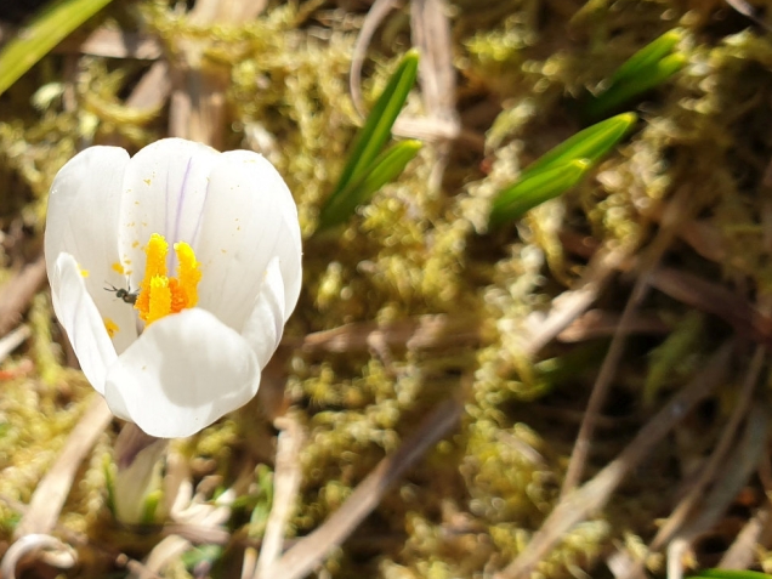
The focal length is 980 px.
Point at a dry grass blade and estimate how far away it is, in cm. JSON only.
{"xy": [297, 551], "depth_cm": 15.6}
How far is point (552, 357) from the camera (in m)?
0.165
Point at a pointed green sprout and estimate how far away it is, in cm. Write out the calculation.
Location: (373, 151)
Edges: (331, 226), (416, 51)
Span in pixels = √((416 - 331)² + (226 - 51)²) = 195 px
Physical span ≈ 2.9 cm
Distance from the camera = focal length · physical span / span in pixels = 980 · 2.9 / 195 = 14.6 cm
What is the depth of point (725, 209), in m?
0.158
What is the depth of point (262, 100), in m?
0.171
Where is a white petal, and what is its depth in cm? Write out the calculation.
Location: (91, 230)
Edges: (80, 153), (119, 350)
Span in pixels = √((119 - 80)² + (350 - 153)²) = 201 px
Physical span ≈ 2.6 cm
Distance from the camera = focal length · physical span / span in pixels = 980 · 2.6 / 201 = 12.7 cm
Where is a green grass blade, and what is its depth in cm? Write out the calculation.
Location: (378, 124)
Edges: (328, 208), (416, 51)
Span in pixels = √((416 - 328)² + (208 - 51)²) = 180 px
Physical span ≈ 2.7 cm
Distance from the camera = focal length · physical span / span in pixels = 980 · 2.7 / 180 = 14.7 cm
